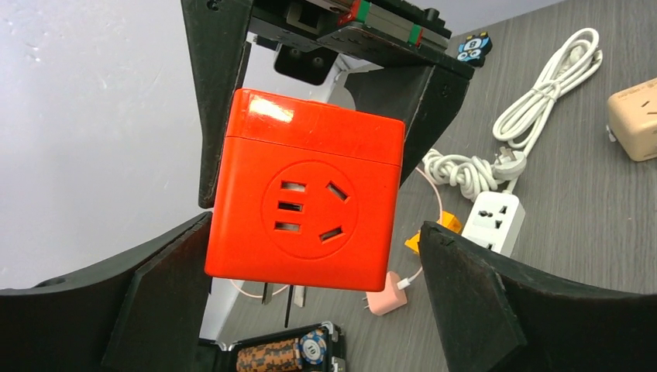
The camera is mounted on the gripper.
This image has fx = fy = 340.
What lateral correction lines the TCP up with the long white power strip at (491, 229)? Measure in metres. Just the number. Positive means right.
0.191
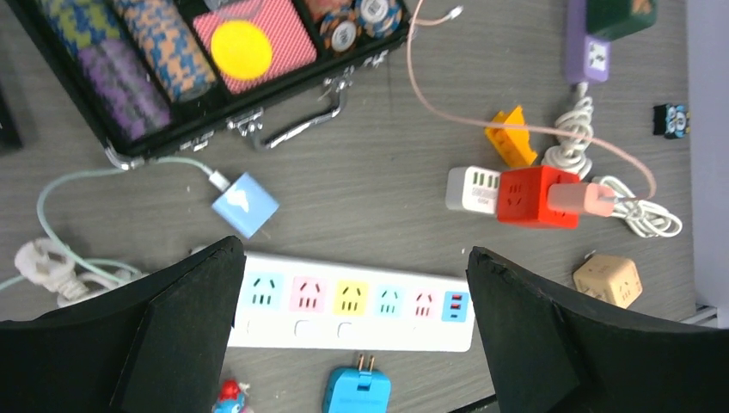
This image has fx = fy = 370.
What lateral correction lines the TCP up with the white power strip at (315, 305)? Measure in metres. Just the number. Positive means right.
-0.042
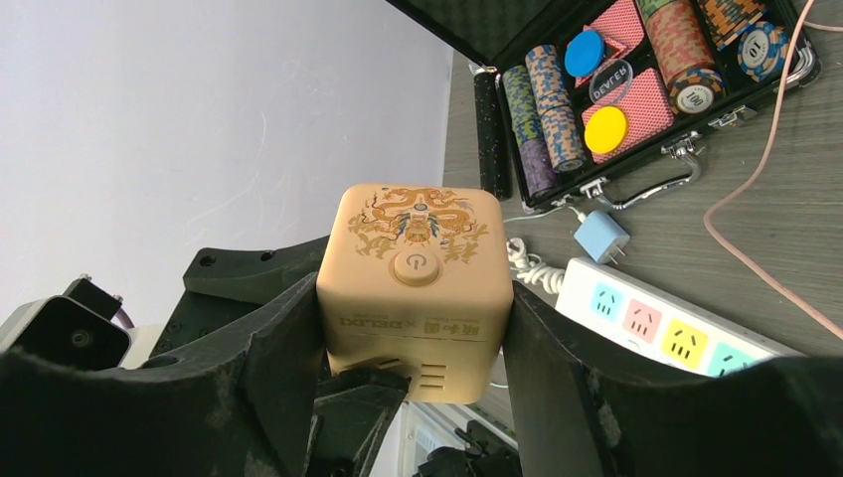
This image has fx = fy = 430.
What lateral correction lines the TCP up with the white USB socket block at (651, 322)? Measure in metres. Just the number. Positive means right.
0.219
